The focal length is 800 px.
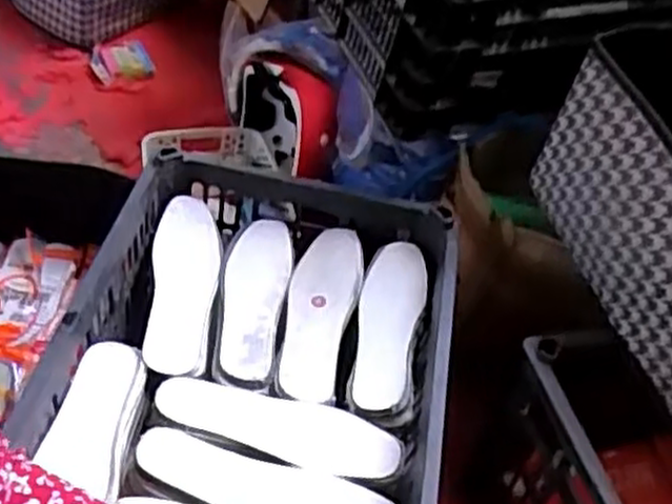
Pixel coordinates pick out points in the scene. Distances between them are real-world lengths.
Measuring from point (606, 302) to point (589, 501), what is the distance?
0.614ft

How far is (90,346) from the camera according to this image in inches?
28.82

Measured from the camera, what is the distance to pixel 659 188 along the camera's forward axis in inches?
27.79

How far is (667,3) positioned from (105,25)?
1.039m

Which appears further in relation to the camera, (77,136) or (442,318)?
(77,136)

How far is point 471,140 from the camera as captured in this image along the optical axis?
1.006 metres

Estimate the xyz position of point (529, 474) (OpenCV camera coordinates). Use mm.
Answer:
(198, 229, 840)

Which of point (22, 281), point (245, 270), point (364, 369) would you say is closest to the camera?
point (364, 369)

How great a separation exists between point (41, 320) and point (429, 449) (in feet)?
1.815

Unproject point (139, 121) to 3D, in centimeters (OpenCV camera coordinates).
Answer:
(-32.6, -21.5, 132.1)

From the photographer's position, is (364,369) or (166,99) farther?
(166,99)

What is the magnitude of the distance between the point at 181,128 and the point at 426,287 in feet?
1.804

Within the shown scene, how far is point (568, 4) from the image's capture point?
901 mm

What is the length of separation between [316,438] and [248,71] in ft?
2.307

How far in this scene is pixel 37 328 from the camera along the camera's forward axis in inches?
38.29

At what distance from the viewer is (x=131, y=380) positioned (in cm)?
73.1

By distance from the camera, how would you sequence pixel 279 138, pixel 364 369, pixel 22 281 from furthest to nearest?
pixel 279 138
pixel 22 281
pixel 364 369

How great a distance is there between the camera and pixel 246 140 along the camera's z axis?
1260mm

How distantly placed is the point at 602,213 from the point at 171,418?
1.455 feet

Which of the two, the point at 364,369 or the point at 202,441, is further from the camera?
the point at 364,369

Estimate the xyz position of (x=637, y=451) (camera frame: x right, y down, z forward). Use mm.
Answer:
(336, 225, 928)

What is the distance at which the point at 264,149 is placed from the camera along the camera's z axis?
126.5 cm

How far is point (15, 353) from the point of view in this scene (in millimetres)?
928
